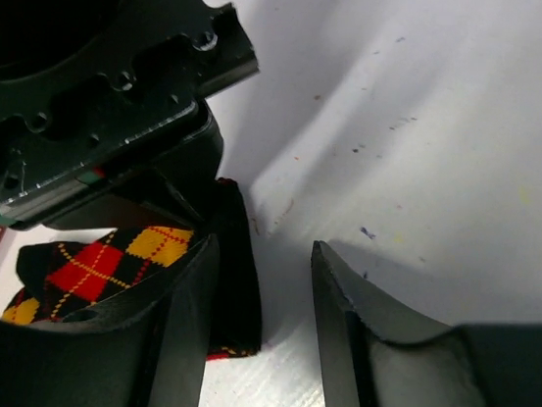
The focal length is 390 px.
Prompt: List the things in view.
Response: Plaid fabric item, black gripper parts, marked white surface

Prompt: Could you figure out which of the spot at <329, 178> and the spot at <155, 239> is farther away?
Response: the spot at <155, 239>

Prompt: Which has the larger distance to the camera, the spot at <154, 136> or the spot at <205, 301>?
Response: the spot at <205, 301>

Prompt: Need depth of the spot at <113, 261> from the camera. I need it in m.
Response: 0.208 m

Prompt: please estimate depth for the sock at pixel <116, 259>
I need it in m.
Response: 0.207 m

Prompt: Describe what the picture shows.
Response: A black robot gripper is close to a red, yellow and black checked fabric item lying on a white surface with small coloured marks.

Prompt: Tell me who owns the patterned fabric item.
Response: The photo can't show who owns it.

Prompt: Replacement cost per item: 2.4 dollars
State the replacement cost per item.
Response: 2.4 dollars

